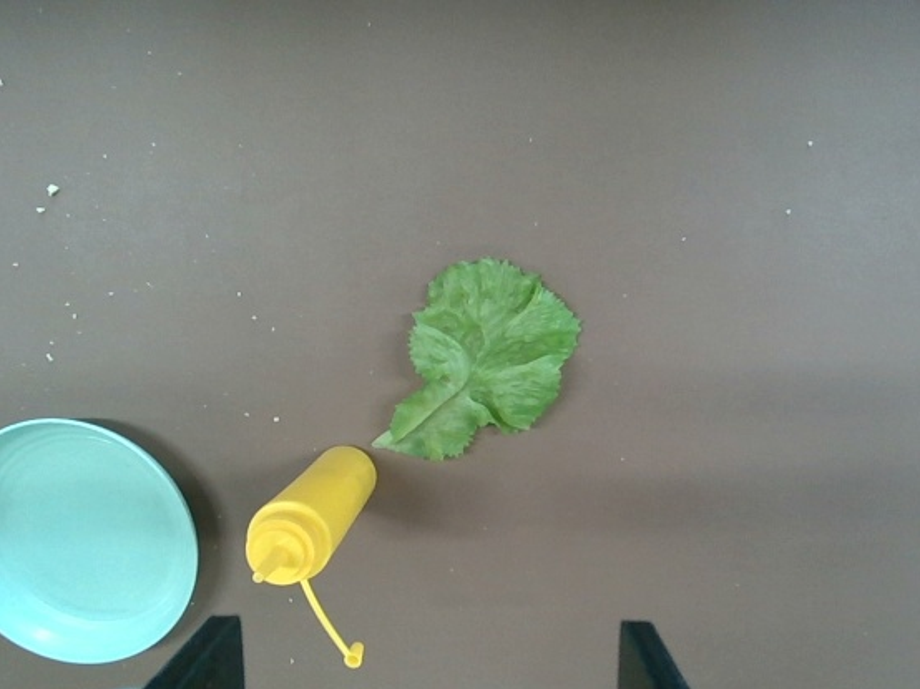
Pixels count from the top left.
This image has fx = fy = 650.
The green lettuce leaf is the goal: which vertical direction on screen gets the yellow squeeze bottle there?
up
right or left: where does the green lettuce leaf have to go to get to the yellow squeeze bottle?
left
